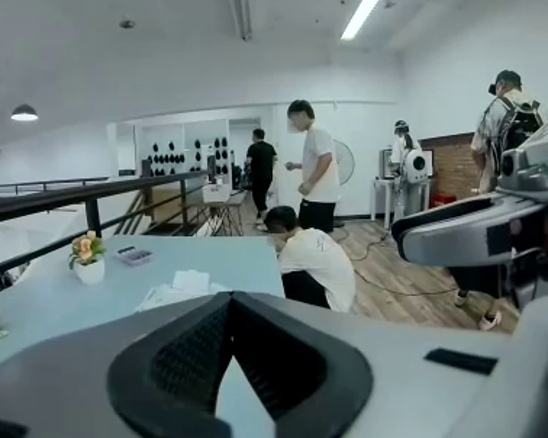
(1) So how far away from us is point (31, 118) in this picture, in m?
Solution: 2.049
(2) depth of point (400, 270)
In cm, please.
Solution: 215.5
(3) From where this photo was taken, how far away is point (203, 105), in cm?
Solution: 322.4
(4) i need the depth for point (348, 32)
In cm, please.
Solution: 234.6
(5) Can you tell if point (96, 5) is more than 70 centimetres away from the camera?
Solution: Yes.
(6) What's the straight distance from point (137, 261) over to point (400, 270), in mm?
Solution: 2322
